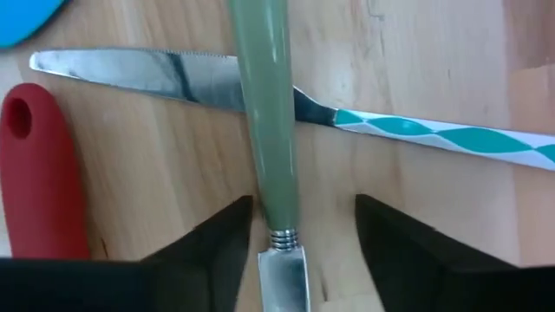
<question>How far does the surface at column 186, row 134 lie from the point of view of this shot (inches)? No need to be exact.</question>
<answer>4 in</answer>
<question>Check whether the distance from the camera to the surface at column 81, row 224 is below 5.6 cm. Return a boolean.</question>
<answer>False</answer>
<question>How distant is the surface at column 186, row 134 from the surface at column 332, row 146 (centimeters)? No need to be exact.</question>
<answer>5 cm</answer>
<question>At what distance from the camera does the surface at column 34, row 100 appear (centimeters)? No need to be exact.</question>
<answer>9 cm</answer>
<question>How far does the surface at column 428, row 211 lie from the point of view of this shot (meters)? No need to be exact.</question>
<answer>0.10 m</answer>
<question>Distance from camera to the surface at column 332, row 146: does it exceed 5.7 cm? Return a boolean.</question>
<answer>True</answer>
